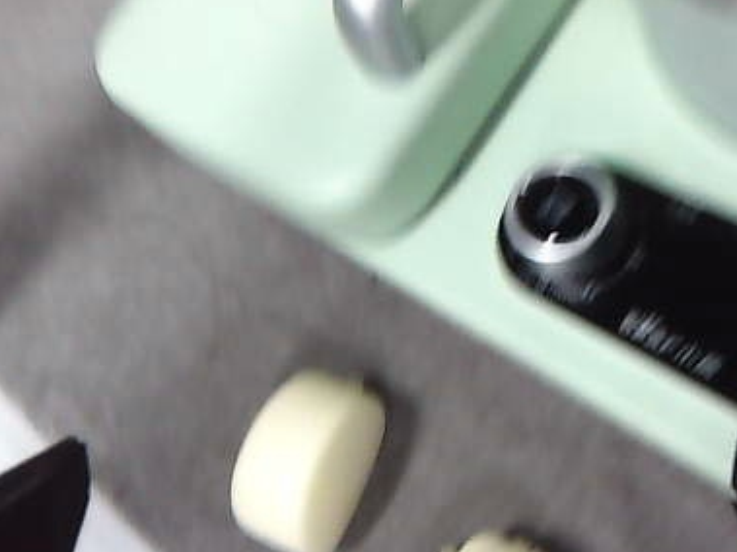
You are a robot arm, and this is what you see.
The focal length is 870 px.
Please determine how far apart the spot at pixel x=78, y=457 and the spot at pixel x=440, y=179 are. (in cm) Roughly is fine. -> about 19 cm
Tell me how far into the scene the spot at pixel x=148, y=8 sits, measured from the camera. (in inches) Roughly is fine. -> about 14 in
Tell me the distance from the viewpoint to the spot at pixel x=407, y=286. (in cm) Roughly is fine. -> about 30 cm
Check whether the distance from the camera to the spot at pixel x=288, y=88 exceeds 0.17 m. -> yep
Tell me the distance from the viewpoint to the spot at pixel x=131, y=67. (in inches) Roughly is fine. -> about 14 in
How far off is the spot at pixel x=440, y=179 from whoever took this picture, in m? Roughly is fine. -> about 0.29 m
